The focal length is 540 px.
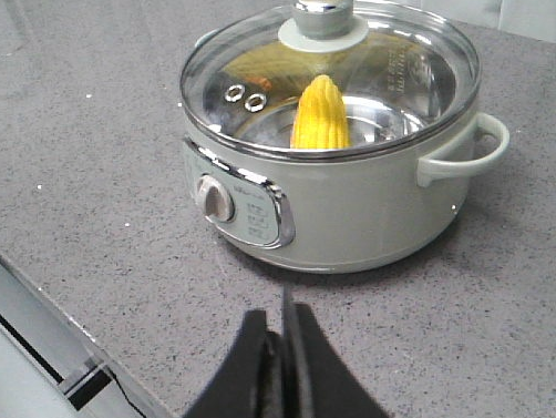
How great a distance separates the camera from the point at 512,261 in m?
0.46

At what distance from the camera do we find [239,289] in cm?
45.9

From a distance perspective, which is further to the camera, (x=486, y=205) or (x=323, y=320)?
(x=486, y=205)

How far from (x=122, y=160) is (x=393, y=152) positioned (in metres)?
0.35

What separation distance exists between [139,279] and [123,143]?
213 millimetres

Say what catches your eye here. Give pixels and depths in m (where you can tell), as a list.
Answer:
- pot (329, 141)
- corn (320, 115): 0.469 m
- grey counter (52, 113): 0.690 m

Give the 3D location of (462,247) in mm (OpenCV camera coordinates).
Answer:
(157, 33, 470)

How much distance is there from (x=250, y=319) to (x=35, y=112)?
68.1 centimetres

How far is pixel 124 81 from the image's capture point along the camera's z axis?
2.408 ft

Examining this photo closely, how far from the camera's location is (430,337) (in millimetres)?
410

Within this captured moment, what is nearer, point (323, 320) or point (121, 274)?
point (323, 320)

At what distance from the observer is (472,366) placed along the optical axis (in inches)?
15.39

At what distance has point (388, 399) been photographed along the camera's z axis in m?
0.38

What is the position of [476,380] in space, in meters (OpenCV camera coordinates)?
(0.137, 0.118, 0.383)

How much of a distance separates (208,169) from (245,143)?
0.150 feet

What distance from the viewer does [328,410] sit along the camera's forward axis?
7.6cm

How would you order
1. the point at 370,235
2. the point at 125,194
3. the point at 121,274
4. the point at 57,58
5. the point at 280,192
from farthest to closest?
1. the point at 57,58
2. the point at 125,194
3. the point at 121,274
4. the point at 370,235
5. the point at 280,192

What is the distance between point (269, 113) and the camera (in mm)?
492
